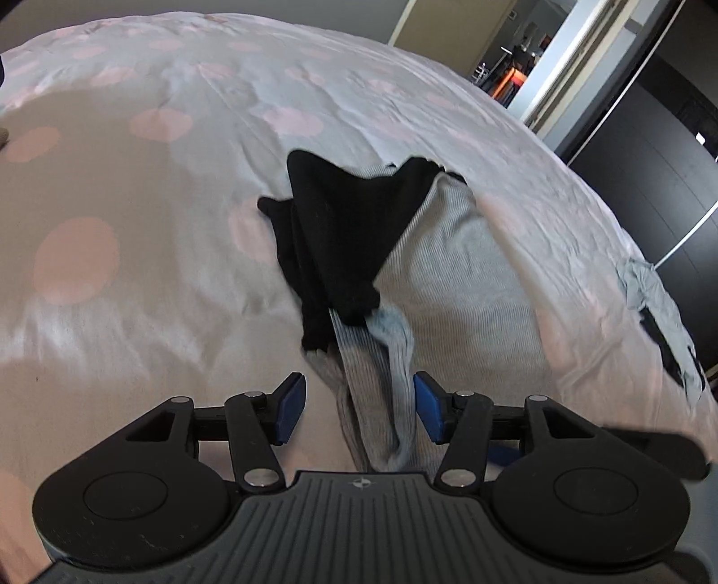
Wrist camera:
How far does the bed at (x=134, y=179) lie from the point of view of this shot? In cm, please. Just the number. 21
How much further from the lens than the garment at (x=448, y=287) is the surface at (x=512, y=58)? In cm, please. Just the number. 287
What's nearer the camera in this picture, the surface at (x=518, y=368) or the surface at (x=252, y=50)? surface at (x=518, y=368)
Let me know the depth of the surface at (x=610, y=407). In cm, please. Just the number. 27
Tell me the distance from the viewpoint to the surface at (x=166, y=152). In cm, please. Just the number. 24
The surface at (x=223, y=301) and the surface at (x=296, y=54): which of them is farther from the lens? surface at (x=296, y=54)
